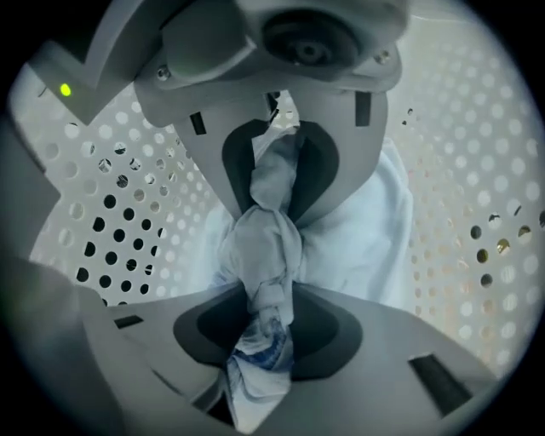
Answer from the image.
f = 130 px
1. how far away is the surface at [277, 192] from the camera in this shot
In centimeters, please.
about 9.8 centimeters
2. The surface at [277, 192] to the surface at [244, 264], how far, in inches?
about 2.3 inches
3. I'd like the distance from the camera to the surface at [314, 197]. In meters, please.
about 0.075 meters
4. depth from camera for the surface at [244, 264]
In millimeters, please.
about 90 millimeters
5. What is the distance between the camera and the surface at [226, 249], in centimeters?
about 10.0 centimeters
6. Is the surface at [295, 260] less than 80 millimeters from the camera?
no
